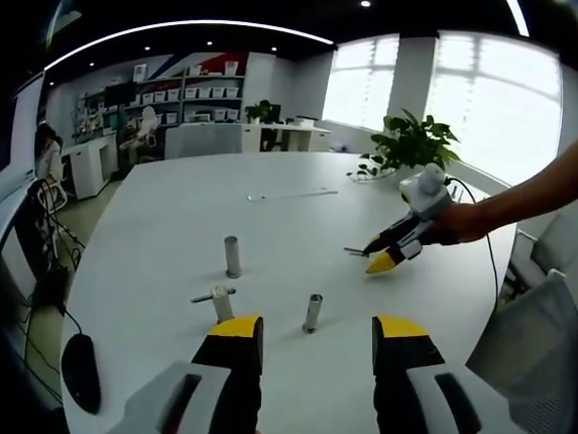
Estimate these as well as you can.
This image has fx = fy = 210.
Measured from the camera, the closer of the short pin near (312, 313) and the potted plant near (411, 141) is the short pin.
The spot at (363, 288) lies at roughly 31.4 cm from the camera.
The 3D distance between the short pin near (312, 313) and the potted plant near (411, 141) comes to 84.2 cm.
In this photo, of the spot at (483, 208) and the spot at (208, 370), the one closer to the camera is the spot at (208, 370).
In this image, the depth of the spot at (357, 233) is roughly 46.4 cm.
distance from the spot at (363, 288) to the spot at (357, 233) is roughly 17.3 cm
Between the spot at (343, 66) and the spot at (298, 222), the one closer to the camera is the spot at (298, 222).
